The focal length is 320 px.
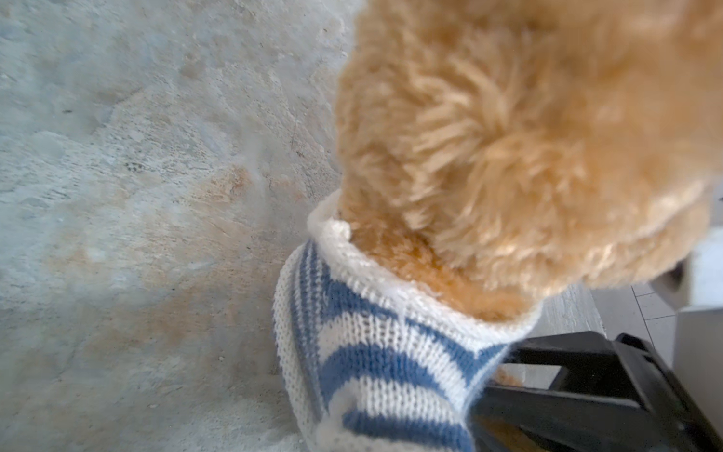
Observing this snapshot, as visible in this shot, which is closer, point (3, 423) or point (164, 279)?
point (3, 423)

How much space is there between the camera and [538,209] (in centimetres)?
6.1

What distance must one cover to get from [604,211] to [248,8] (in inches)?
9.79

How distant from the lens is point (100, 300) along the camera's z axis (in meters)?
0.128

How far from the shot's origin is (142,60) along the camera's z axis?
17.5 centimetres

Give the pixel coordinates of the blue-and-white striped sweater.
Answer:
(385, 368)

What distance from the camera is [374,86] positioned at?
70 millimetres

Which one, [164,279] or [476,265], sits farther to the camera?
[164,279]

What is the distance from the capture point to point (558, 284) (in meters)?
0.073

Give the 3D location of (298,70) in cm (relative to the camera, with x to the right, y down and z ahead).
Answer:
(-4.4, -10.1, 24.3)

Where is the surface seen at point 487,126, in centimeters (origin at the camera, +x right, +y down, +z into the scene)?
(2.4, -1.7, 6.1)

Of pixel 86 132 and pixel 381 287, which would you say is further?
pixel 86 132

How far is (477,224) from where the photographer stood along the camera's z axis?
66 mm

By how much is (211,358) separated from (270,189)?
9.1 cm

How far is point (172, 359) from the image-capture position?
0.438 feet

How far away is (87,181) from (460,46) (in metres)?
0.152

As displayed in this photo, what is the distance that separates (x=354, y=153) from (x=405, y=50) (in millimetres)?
23

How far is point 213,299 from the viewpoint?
15.2cm
